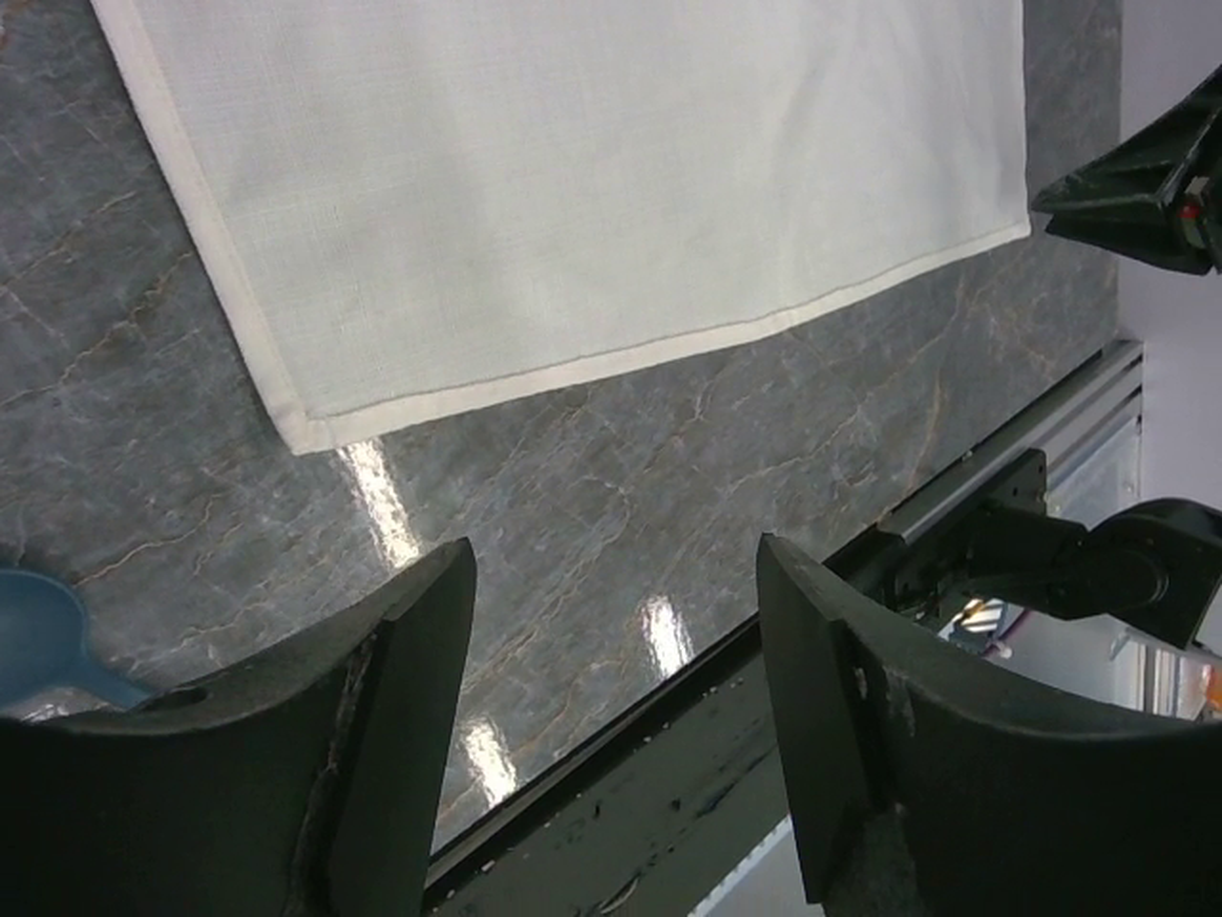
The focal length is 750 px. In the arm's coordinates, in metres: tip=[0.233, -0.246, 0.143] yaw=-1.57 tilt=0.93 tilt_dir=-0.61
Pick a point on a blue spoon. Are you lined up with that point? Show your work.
Blue spoon: pixel (44, 621)
Spot straight below the gripper: (378, 469)
Offset right in the picture ≈ -0.094 m
Offset up in the picture ≈ -0.029 m
Picture right, in the arm's axes = (cos(yaw), sin(yaw)) = (cos(-1.57), sin(-1.57)) = (0.001, -1.000)
Picture up, in the arm's axes = (-sin(yaw), cos(yaw)) = (1.000, 0.001)
Move = offset right × picture right + offset up × picture up = -0.094 × (0.001, -1.000) + (-0.029) × (1.000, 0.001) = (-0.029, 0.094) m
New position = tip + move = (0.233, -0.246) + (-0.029, 0.094) = (0.204, -0.152) m
Distance to move = √((-0.029)² + 0.094²) = 0.098 m
Lined up (within 0.02 m)? 0.098 ≥ 0.02, so no
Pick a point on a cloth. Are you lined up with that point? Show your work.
Cloth: pixel (455, 205)
Spot straight below the gripper: (378, 469)
Offset right in the picture ≈ 0.031 m
Offset up in the picture ≈ 0.089 m
Picture right, in the arm's axes = (cos(yaw), sin(yaw)) = (cos(-1.57), sin(-1.57)) = (0.001, -1.000)
Picture up, in the arm's axes = (-sin(yaw), cos(yaw)) = (1.000, 0.001)
Move = offset right × picture right + offset up × picture up = 0.031 × (0.001, -1.000) + 0.089 × (1.000, 0.001) = (0.089, -0.031) m
New position = tip + move = (0.233, -0.246) + (0.089, -0.031) = (0.322, -0.277) m
Distance to move = √(0.089² + (-0.031)²) = 0.094 m
Lined up (within 0.02 m)? 0.094 ≥ 0.02, so no
